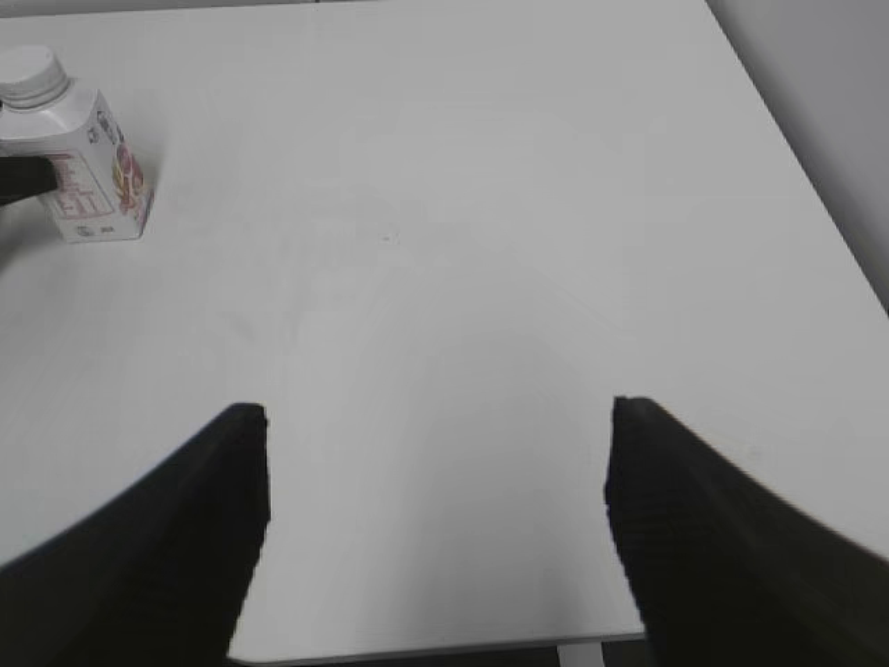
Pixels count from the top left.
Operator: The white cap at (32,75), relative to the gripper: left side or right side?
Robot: Left.
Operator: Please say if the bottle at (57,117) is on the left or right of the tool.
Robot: Left.
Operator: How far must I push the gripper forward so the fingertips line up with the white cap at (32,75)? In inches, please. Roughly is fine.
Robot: 12 in.
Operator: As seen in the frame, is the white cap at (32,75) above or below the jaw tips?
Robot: Above.
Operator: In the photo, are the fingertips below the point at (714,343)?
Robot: Yes.
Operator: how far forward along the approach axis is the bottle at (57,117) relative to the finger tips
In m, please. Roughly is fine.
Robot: 0.32 m.
